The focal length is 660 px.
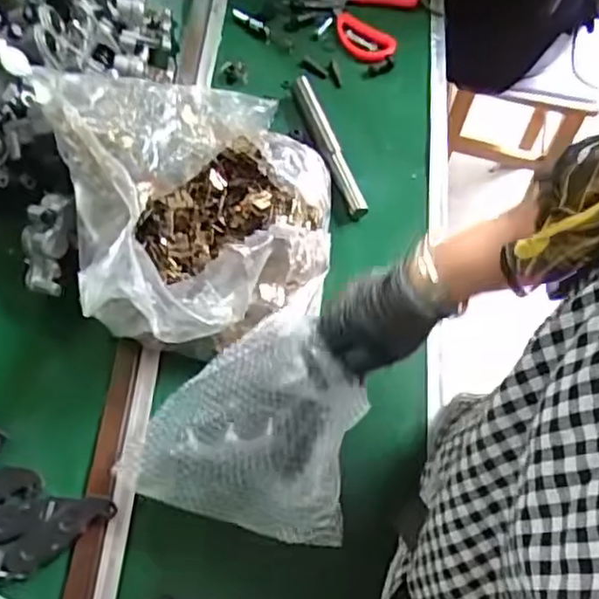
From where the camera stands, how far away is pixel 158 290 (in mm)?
522

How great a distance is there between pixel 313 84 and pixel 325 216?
19.6 cm

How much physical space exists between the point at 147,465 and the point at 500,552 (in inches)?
12.18

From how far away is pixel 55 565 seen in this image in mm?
517

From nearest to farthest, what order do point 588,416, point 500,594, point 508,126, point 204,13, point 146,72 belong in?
point 588,416 → point 500,594 → point 146,72 → point 204,13 → point 508,126

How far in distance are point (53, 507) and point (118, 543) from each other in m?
0.06

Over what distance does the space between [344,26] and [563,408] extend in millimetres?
687

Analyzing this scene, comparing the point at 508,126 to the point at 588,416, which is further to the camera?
the point at 508,126

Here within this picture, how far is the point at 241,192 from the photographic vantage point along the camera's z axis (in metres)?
0.62

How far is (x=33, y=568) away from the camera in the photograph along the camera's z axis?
51.7cm

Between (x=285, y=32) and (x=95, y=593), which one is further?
(x=285, y=32)

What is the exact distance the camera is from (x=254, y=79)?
782mm

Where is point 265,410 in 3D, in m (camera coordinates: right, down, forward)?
(-0.025, 0.086, 0.502)

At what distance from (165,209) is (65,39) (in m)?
0.24

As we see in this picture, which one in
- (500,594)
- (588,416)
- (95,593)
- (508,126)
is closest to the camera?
(588,416)

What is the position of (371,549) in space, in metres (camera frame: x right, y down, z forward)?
(0.063, 0.219, 0.561)

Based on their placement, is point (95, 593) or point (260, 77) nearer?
point (95, 593)

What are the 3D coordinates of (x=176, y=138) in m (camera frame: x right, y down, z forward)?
(-0.108, -0.143, 0.599)

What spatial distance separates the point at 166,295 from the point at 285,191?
0.16m

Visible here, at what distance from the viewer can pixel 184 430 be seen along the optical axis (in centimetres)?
51.8

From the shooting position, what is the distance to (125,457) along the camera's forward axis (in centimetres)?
53.7

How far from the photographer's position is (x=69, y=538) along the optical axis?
1.727ft

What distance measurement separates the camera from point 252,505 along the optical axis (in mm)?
522
